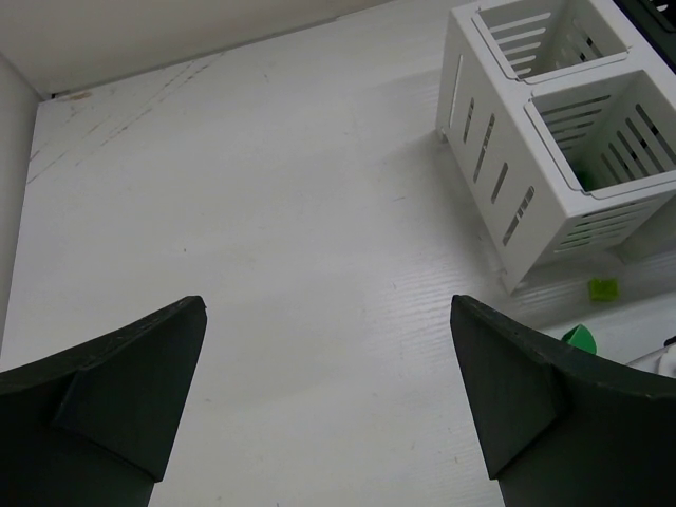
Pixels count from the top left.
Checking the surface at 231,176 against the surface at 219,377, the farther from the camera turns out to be the surface at 231,176.
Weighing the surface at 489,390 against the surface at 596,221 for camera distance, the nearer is the surface at 489,390.
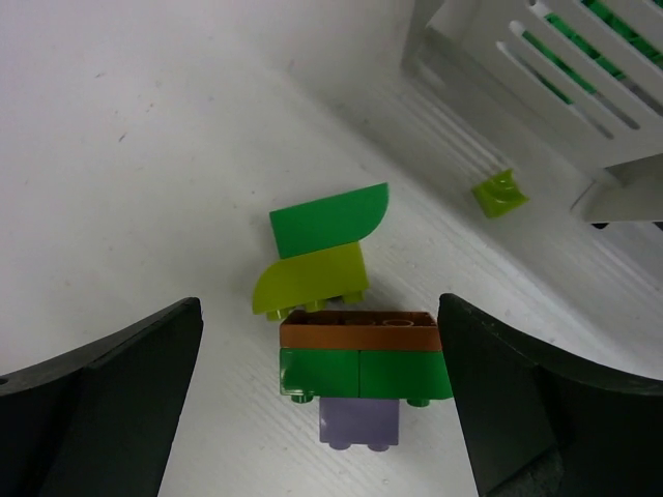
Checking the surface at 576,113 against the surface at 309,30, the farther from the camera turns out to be the surface at 309,30.
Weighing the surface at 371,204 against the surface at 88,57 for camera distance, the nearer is the surface at 371,204.
